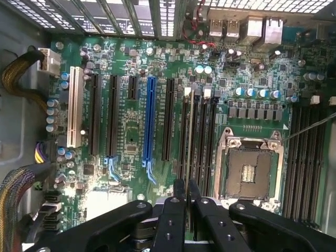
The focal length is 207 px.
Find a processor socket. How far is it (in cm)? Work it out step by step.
Location: (248, 173)
Edges: (216, 162), (282, 167)
Size in the image = √((282 − 216)² + (167 − 162)²) = 66 px
Actual size ≈ 7.7 cm
Distance = focal length × actual size ÷ size in the image = 207 × 7.7 ÷ 66 = 24.2 cm
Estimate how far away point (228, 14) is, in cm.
19.7
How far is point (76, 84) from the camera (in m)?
0.213
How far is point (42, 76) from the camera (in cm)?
22.0
